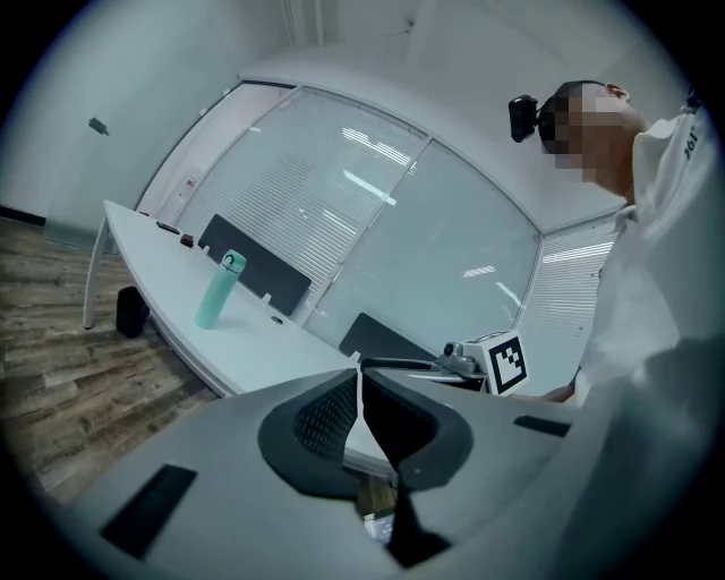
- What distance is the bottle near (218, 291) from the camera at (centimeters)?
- 37 cm
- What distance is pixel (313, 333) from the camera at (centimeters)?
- 91 cm
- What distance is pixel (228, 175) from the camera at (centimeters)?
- 90 cm
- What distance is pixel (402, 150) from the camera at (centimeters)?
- 101 cm
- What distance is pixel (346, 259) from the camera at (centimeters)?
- 94 cm
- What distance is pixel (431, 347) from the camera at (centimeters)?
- 96 cm
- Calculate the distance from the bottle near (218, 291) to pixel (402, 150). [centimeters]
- 136 cm
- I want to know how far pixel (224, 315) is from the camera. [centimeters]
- 50 cm
